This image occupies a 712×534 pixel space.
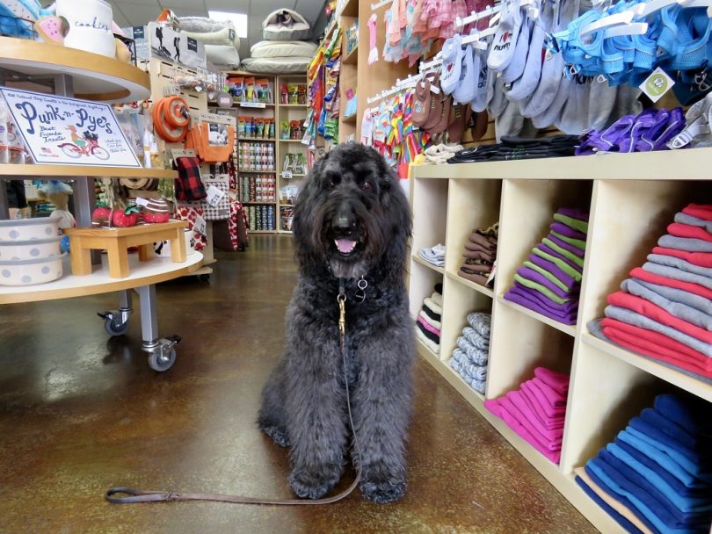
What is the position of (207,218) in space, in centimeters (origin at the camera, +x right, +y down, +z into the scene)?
(-146, -48, 425)

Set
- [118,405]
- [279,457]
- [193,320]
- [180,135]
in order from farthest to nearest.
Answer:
[180,135], [193,320], [118,405], [279,457]

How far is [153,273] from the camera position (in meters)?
1.86

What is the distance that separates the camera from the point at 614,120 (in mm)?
1535

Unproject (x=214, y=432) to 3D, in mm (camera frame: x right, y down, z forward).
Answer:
(-544, 639, 1676)

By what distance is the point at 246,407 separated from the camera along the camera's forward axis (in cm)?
187

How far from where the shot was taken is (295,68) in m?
6.97

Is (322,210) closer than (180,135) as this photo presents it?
Yes

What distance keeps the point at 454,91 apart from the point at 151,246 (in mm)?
1675

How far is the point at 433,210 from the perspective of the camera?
8.29 ft

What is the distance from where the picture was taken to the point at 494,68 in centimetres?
168

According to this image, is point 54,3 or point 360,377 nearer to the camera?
point 360,377

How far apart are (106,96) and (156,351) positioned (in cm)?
131

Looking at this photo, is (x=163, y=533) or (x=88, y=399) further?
(x=88, y=399)

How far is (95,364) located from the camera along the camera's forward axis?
7.34ft

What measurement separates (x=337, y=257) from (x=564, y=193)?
3.26ft

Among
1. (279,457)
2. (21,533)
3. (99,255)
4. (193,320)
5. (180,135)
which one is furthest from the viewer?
(180,135)

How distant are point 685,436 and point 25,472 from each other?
1931mm

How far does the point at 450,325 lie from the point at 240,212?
4220mm

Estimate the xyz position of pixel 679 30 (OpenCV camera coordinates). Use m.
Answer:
(0.79, -0.58, 1.06)

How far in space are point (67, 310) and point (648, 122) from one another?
3.52 meters

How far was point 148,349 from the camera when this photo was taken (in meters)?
2.11

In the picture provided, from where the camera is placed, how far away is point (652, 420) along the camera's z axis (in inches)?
45.3
